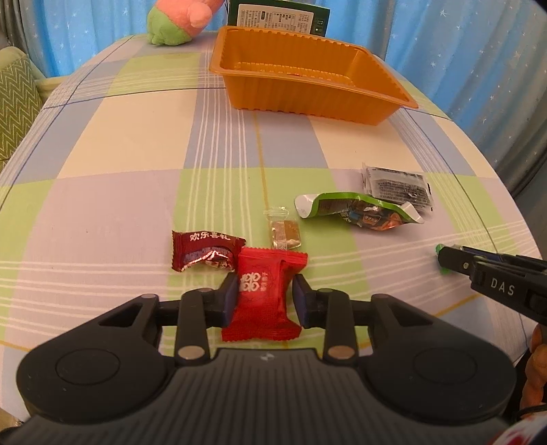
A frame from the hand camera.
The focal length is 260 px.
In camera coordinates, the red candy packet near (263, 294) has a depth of 14.0 centimeters.
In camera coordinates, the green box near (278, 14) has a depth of 37.9 centimeters.
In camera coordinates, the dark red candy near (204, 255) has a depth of 16.3 centimeters.
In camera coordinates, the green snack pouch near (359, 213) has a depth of 20.1 centimeters.
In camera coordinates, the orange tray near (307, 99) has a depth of 28.6 centimeters.
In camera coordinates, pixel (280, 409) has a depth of 4.2 centimeters.
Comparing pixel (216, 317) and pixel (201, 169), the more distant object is pixel (201, 169).
